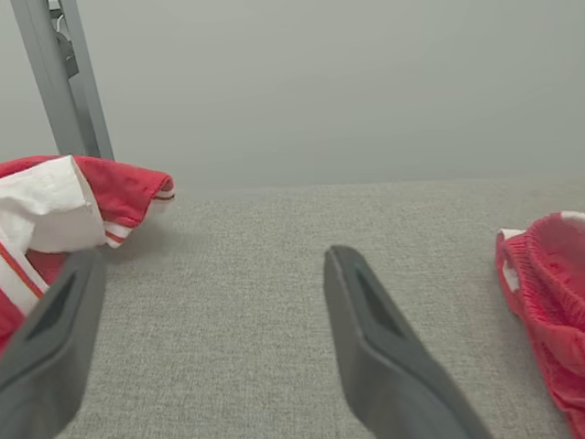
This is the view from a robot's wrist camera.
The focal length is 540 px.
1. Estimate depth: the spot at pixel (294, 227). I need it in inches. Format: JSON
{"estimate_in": 14.2}
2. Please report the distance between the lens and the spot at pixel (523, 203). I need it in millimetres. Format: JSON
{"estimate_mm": 388}
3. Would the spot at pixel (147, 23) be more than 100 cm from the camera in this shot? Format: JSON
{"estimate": false}
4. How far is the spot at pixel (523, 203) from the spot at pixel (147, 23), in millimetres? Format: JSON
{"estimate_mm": 434}
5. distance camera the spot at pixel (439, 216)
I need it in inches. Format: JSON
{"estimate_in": 14.6}
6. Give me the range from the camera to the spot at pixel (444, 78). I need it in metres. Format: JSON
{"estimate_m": 0.639}
